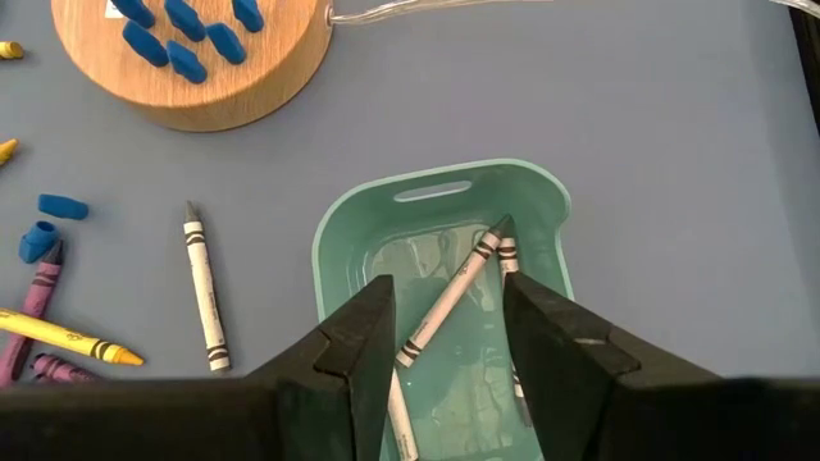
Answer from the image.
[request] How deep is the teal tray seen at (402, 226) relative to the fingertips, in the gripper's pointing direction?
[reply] 11 centimeters
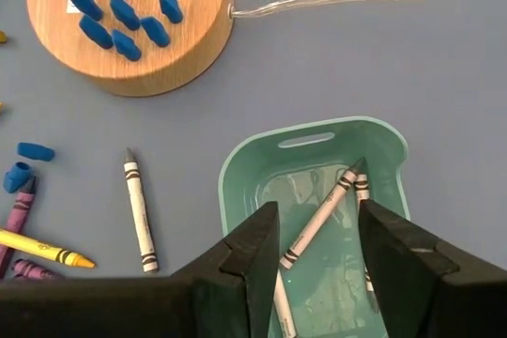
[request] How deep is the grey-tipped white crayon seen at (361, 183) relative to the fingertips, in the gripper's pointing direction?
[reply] 10 centimeters
